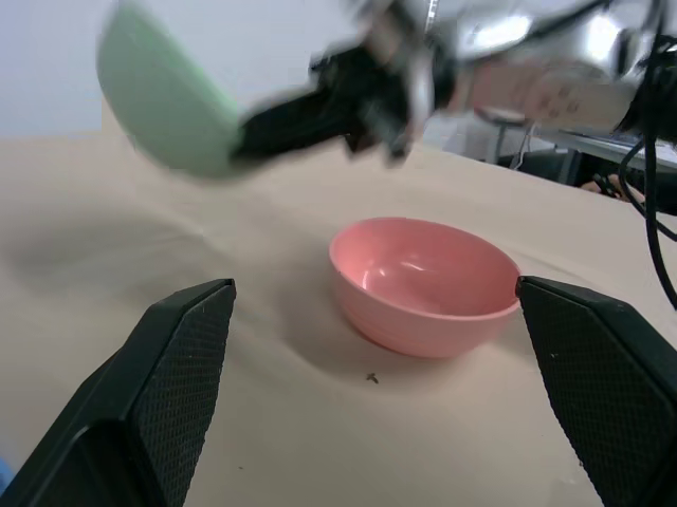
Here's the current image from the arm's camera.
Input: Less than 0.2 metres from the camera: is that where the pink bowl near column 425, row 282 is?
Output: Nope
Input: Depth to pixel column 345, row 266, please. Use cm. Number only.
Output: 31.5
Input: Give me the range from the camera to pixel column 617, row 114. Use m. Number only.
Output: 0.278
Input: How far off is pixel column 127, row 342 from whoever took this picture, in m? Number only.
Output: 0.067
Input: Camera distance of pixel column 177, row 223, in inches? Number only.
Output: 15.5
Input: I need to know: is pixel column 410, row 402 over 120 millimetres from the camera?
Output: Yep
